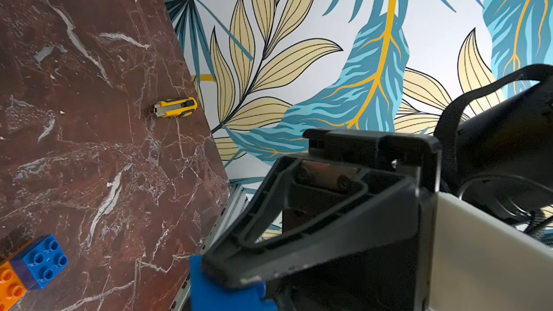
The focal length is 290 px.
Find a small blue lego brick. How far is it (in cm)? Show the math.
Position in the image: (38, 261)
Edge pixels: (27, 245), (52, 279)
Size in the image = √((52 − 27)² + (279 − 245)²) = 42 px
Physical size ≈ 3.5 cm
Distance = focal length × physical size / size in the image = 290 × 3.5 / 42 = 24.2 cm
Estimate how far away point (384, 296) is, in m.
0.128
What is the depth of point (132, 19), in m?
0.519
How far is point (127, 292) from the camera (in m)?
0.371
